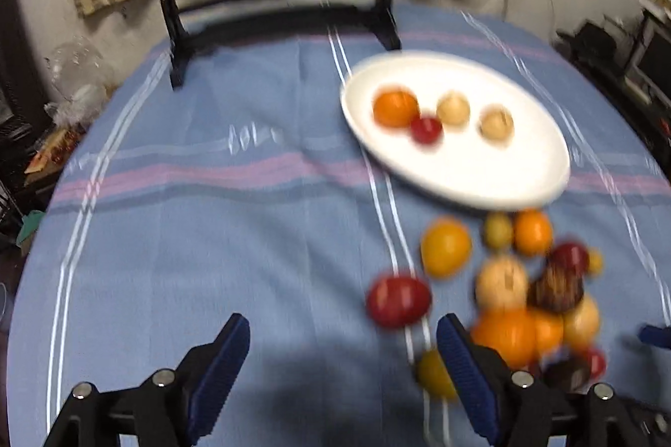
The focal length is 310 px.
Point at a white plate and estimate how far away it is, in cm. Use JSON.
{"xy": [516, 179], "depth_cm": 26.9}
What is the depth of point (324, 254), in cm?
22.7
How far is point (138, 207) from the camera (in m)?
0.243
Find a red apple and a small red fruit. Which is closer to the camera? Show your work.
Red apple: at (398, 301), depth ≈ 17.6 cm
Small red fruit: at (425, 130), depth ≈ 26.8 cm
Depths: 17.6 < 26.8
Closer to the camera: red apple
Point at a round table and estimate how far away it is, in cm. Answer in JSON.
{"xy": [191, 218], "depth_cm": 23.8}
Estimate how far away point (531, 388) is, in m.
0.065
